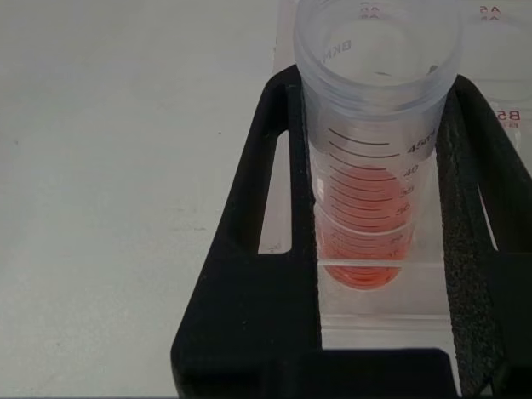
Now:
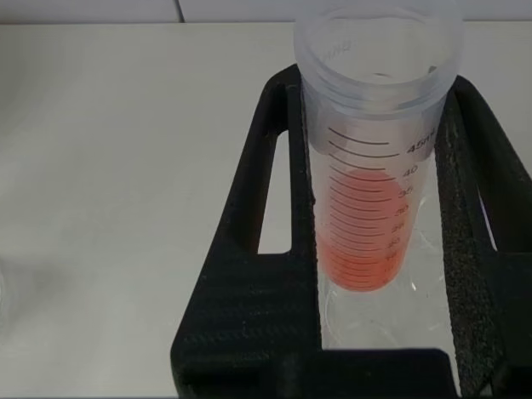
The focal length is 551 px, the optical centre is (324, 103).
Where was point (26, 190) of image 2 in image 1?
out of view
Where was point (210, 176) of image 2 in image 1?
[170, 30]
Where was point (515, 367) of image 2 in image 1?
on the gripper
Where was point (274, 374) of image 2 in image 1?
on the gripper
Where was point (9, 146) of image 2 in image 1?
out of view
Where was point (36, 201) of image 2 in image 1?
out of view
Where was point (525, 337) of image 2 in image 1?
on the gripper
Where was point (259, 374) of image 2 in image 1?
on the gripper
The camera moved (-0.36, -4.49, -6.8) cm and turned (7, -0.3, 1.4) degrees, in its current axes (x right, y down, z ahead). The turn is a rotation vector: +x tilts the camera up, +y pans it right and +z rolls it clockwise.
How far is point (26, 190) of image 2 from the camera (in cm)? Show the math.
Same point in image 1: out of view, so can't triangulate
Depth by eye ≈ 32.6 cm
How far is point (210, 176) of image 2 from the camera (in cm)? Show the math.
Same point in image 1: (170, 30)
Lens distortion: small
With the camera's turn undone = (170, 30) rotated by (-7, 0.3, -1.4) degrees = (173, 101)
Disparity in y = 101 − 176 = -75 px
Pixels from centre = 101 − 103 = -2 px
Depth = (focal length × move down − pixels from centre × move ahead) / disparity = (551 × (-4.49) − (-2) × (-6.8)) / (-75) = (-2473.99 − 13.6) / (-75) = -2487.59 / (-75) = 33.2 cm
